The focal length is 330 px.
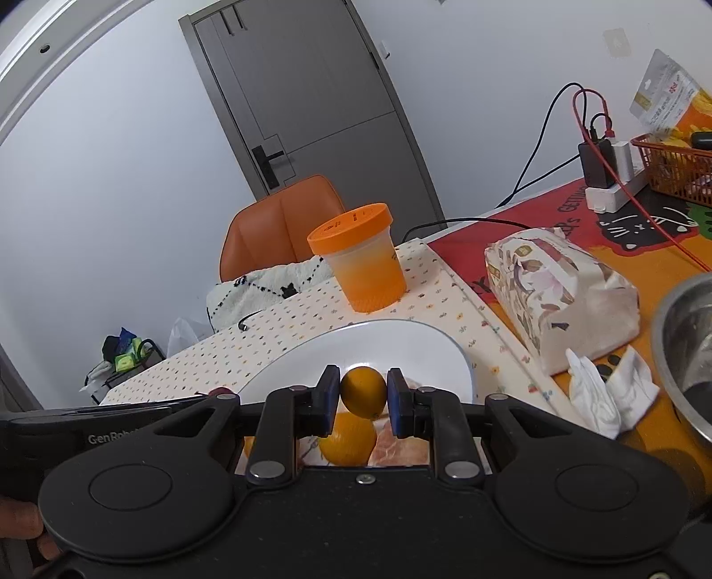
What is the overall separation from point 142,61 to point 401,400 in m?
2.129

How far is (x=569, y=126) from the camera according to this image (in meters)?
0.611

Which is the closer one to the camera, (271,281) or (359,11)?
(271,281)

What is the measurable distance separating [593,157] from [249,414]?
19.37 inches

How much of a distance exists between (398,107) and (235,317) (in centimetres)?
136.0

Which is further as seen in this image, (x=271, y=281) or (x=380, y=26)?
(x=380, y=26)

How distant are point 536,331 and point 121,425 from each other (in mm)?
239

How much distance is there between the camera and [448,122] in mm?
1195

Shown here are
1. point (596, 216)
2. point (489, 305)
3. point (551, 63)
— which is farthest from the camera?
point (551, 63)

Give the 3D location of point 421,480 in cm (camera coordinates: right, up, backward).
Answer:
(1.0, -3.5, -5.5)

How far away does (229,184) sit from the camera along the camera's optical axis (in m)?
1.565

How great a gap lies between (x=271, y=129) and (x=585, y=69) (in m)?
1.445

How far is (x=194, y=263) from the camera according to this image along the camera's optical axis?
167.2cm

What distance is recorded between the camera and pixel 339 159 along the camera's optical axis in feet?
5.306

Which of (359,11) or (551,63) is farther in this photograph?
(359,11)

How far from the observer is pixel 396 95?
1525 mm

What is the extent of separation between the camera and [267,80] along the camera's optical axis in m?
1.394

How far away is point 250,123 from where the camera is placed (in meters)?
1.460

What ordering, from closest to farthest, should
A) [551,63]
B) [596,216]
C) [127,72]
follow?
[596,216] → [551,63] → [127,72]

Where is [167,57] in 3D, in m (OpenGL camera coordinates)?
(-1.078, 1.290, -1.219)

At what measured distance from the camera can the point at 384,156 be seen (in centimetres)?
165.2

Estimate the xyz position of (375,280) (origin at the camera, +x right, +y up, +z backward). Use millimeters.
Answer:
(11, 16, -384)

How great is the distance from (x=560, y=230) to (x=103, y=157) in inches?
83.45
